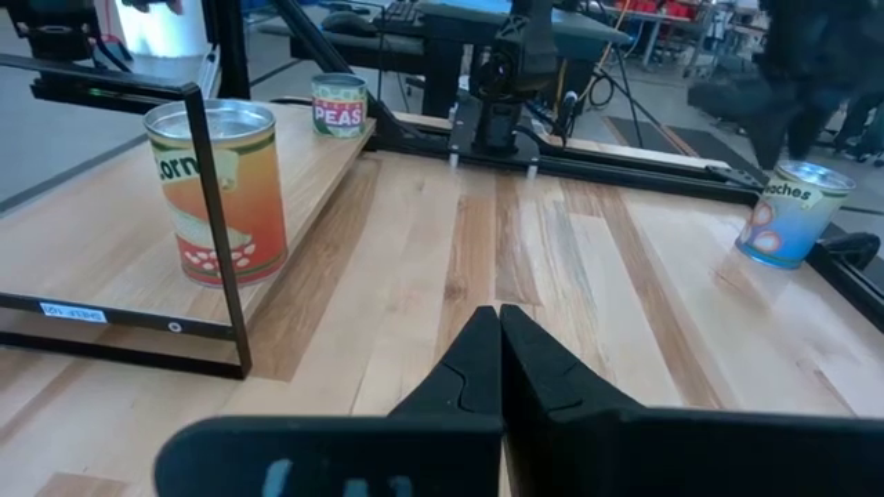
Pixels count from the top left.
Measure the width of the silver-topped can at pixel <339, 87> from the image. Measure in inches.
2.3 in or so.
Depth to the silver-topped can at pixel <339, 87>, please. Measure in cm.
Around 49.0 cm.
